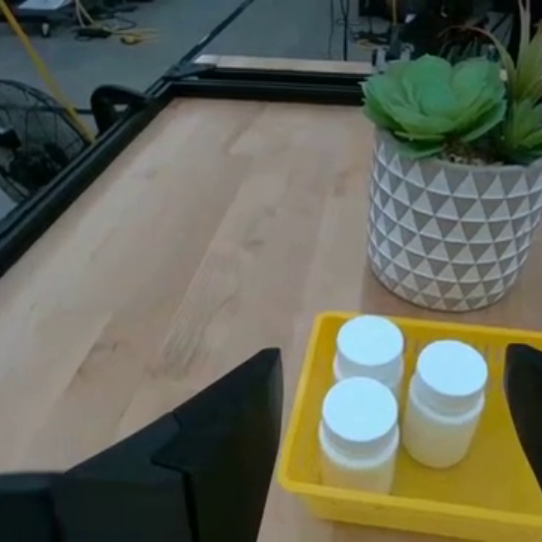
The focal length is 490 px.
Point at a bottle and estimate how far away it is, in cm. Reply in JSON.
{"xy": [447, 396], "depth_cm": 23.5}
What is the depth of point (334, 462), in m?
0.223
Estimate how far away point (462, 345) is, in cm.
25.6
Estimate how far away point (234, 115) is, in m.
0.647
